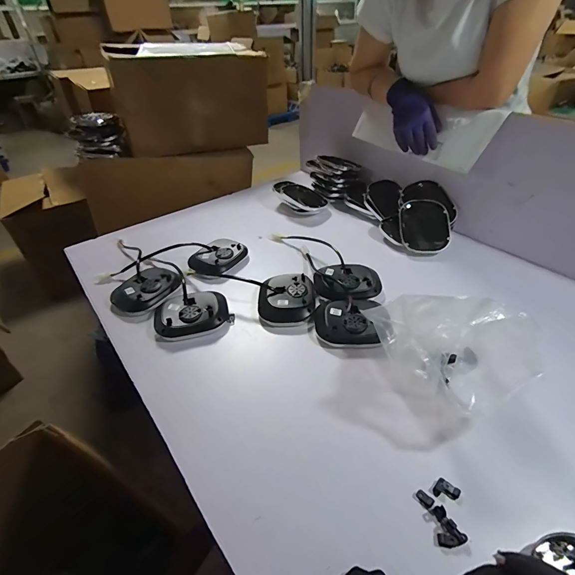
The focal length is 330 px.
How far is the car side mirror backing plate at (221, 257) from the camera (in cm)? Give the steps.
Endpoints: (193, 272), (241, 243)
Physical size ≈ 13.7 cm
Size in pixels = √((241 - 193)² + (272 - 243)²) = 56 px
Distance = focal length · physical size / size in pixels = 330 · 13.7 / 56 = 80.7 cm
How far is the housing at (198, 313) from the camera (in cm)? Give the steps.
Endpoints: (155, 331), (234, 315)
Physical size ≈ 16.0 cm
Size in pixels = √((234 - 155)² + (331 - 315)²) = 81 px
Distance = focal length · physical size / size in pixels = 330 · 16.0 / 81 = 65.2 cm
